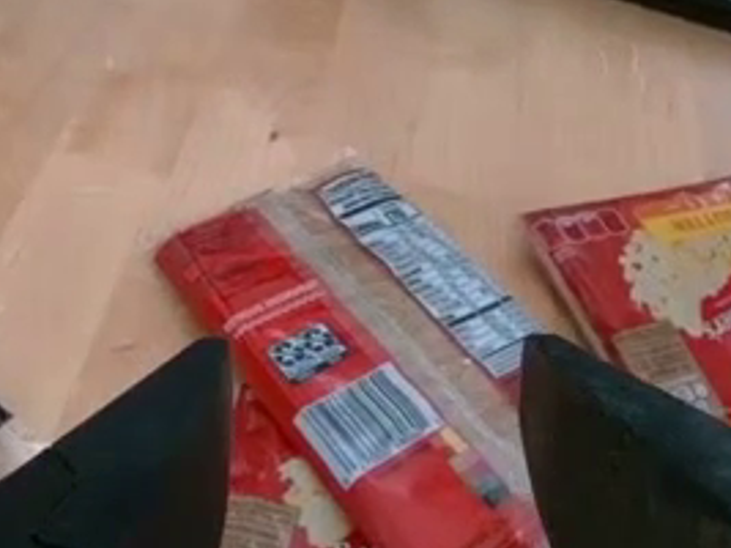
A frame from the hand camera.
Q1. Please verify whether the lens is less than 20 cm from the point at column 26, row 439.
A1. No.

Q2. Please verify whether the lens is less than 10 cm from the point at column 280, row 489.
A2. No.

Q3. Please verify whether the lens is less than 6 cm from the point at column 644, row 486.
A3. No.

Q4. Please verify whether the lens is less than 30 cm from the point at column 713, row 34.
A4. No.

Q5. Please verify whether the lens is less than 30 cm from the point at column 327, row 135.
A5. No.

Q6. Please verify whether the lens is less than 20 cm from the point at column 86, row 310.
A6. No.

